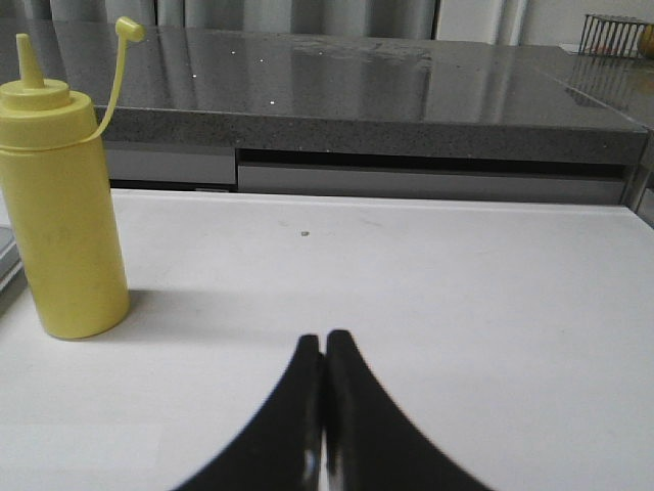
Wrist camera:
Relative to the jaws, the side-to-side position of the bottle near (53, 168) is 6.4 inches to the left.
